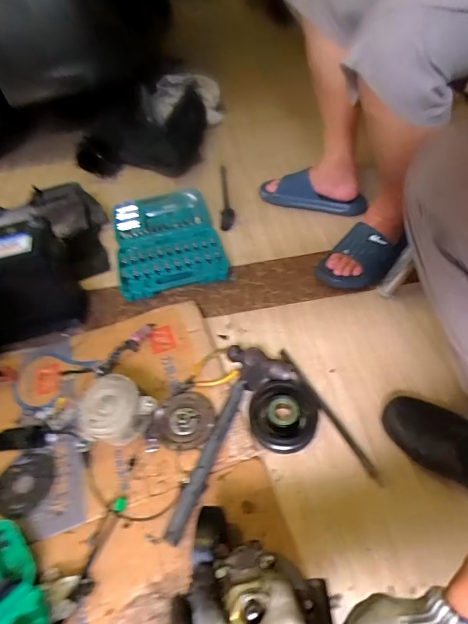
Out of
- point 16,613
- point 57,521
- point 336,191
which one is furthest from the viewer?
point 336,191

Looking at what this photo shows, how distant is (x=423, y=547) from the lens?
50.5 cm

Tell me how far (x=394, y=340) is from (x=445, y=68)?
44.0 centimetres

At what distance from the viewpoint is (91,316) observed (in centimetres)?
86.4

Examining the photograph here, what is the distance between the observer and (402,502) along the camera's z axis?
0.542 meters

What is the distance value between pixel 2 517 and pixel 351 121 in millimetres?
1004

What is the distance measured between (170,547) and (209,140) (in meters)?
1.353

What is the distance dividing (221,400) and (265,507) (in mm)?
185

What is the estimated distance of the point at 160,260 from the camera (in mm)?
928

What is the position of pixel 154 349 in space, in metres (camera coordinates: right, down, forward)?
(-0.154, 0.073, 0.752)

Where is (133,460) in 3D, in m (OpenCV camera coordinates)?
(-0.159, 0.234, 0.612)

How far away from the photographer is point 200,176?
1.302 metres

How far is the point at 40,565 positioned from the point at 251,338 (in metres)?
0.482

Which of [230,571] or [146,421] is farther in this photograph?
[146,421]

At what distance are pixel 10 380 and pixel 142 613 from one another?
45.9cm

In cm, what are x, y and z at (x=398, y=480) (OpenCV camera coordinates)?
(23.6, 24.3, 55.9)

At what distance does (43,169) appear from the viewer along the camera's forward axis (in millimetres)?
1272

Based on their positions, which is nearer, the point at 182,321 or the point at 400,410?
the point at 400,410

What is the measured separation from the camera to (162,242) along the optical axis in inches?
38.26

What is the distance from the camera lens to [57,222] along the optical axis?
1.040 meters

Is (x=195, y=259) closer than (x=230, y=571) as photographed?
No

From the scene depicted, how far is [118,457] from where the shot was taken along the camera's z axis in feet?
2.028

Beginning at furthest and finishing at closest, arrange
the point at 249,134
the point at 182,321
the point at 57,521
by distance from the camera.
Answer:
the point at 249,134, the point at 182,321, the point at 57,521
